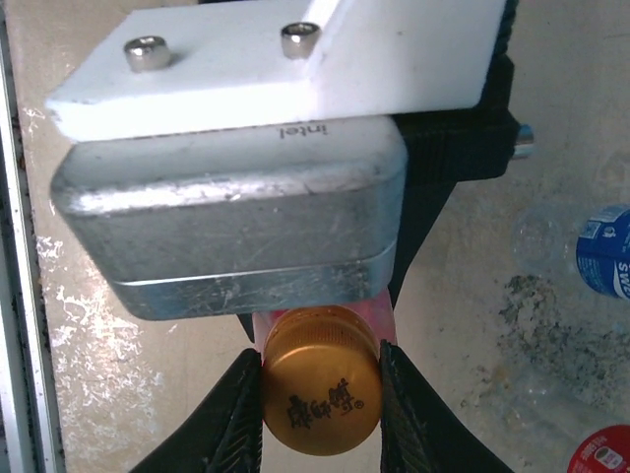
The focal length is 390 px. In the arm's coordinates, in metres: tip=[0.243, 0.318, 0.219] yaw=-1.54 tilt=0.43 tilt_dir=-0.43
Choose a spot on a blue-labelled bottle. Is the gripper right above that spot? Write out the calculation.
Blue-labelled bottle: pixel (605, 251)
Where the gripper would land: (321, 365)
Offset right in the image ≈ 0.207 m
Offset up in the image ≈ 0.005 m
Image right, in the arm's axes = (cos(yaw), sin(yaw)) = (cos(-1.54), sin(-1.54)) = (0.031, -1.000)
Image up, in the arm's axes = (-sin(yaw), cos(yaw)) = (1.000, 0.031)
Move = offset right * image right + offset up * image up = 0.207 * (0.031, -1.000) + 0.005 * (1.000, 0.031) = (0.011, -0.207) m
Goal = tip + move = (0.243, 0.318) + (0.011, -0.207) = (0.254, 0.111) m
Distance to move = sqrt(0.011^2 + (-0.207)^2) = 0.207 m
Lined up (within 0.02 m)? 0.207 >= 0.02, so no
